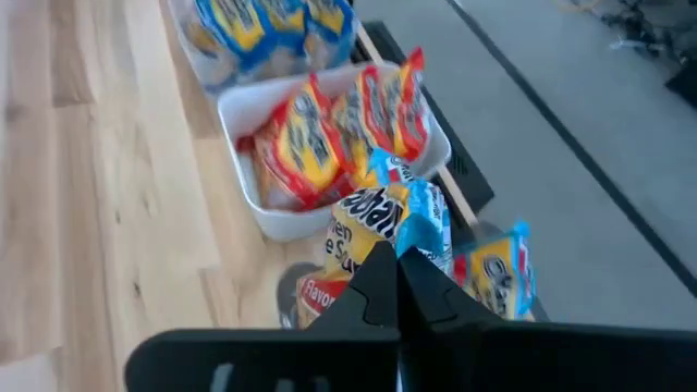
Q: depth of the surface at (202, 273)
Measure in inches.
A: 12.9 inches
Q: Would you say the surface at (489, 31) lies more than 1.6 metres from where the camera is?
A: yes
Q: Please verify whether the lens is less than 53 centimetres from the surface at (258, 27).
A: yes
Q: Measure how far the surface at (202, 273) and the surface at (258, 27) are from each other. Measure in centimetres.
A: 25.2 centimetres
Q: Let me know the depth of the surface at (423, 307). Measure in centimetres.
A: 6.6 centimetres
